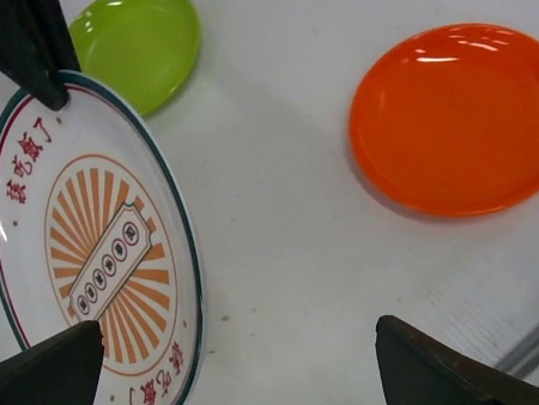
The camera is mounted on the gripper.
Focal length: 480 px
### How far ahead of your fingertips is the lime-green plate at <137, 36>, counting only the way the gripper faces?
About 37.0 centimeters

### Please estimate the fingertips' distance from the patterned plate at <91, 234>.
About 11.9 centimeters

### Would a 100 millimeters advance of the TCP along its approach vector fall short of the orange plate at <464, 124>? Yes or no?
Yes

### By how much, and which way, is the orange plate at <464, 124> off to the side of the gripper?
Right 15.5 centimeters

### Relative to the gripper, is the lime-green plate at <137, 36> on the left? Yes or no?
Yes

